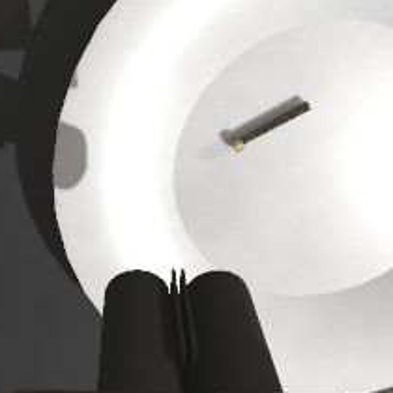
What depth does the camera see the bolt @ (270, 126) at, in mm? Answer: 150 mm from the camera.
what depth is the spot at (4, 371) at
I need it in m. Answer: It's roughly 0.18 m from the lens.
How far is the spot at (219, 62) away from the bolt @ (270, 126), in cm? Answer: Around 2 cm.
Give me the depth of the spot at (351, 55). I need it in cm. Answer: The camera is 15 cm from the spot at (351, 55).
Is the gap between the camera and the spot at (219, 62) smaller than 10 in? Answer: yes
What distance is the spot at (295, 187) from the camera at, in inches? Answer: I'd estimate 6 in.
